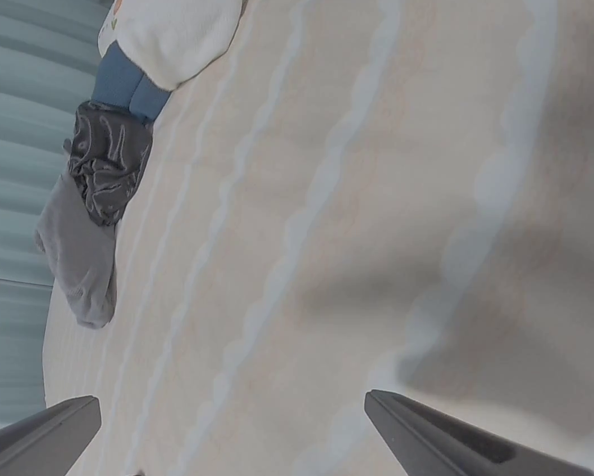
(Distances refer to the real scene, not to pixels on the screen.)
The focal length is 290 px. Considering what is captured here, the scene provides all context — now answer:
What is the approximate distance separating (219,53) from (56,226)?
31.6cm

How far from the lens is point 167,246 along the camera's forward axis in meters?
0.254

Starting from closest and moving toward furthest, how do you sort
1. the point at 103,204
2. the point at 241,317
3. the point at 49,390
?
the point at 241,317 → the point at 103,204 → the point at 49,390

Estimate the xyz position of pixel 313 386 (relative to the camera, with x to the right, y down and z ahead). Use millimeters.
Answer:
(10, 69, 130)

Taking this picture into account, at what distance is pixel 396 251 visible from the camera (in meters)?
0.120

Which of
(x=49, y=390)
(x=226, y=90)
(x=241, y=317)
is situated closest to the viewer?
(x=241, y=317)

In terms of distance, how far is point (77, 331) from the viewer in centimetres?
49.3

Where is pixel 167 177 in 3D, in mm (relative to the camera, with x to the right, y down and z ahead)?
(-136, -66, 287)

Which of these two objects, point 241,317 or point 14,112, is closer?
point 241,317

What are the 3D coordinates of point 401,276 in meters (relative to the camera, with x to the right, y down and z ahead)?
(0.042, 0.015, 0.116)

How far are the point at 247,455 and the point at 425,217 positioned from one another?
6.14 inches

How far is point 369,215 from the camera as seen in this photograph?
131 mm

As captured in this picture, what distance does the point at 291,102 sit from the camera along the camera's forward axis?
0.583ft

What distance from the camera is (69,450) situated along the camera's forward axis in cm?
5.3

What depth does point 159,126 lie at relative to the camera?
34.0 cm

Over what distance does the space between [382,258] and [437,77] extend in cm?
8.3

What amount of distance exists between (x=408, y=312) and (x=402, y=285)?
0.036ft

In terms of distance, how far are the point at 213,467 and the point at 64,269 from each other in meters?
0.327

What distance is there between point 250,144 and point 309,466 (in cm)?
19.5

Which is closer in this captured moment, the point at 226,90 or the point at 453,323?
the point at 453,323

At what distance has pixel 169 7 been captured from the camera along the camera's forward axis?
8.81 inches

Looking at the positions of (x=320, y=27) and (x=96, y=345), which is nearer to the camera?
(x=320, y=27)

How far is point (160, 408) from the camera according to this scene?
0.698 feet
